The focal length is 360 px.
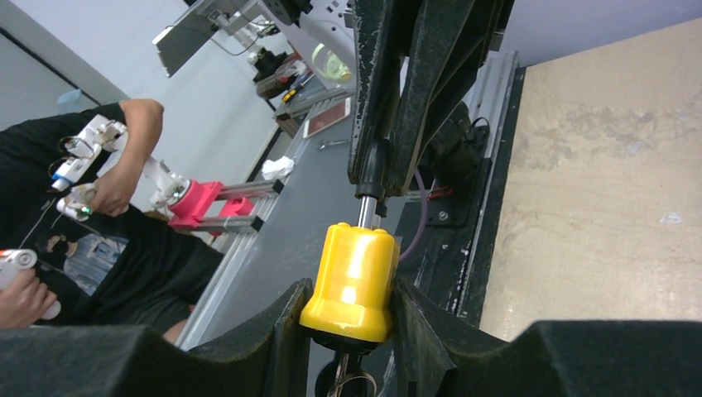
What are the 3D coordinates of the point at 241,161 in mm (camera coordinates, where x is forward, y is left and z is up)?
(2929, 946, 334)

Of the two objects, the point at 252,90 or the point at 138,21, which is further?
the point at 252,90

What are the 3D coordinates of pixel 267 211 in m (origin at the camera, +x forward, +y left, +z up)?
(0.869, 0.216, -0.021)

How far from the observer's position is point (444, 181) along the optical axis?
56.0 cm

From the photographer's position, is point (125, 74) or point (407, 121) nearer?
point (407, 121)

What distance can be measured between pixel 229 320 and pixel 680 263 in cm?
68.2

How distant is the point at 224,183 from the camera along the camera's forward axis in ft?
9.257

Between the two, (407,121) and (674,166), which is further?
(674,166)

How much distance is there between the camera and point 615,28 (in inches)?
22.72

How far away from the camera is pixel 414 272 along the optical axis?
0.515 meters

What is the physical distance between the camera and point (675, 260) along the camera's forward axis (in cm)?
35.1

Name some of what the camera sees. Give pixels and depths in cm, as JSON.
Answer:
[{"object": "key", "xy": [342, 380], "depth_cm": 11.3}, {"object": "yellow padlock", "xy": [352, 276], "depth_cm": 11.4}]

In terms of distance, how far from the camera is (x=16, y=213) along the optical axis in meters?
0.857

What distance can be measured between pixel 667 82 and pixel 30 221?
51.46 inches

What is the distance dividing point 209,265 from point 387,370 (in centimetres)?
80.0

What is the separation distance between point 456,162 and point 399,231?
0.141 m

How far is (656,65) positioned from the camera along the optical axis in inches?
19.55

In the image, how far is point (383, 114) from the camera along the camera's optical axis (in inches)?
5.44
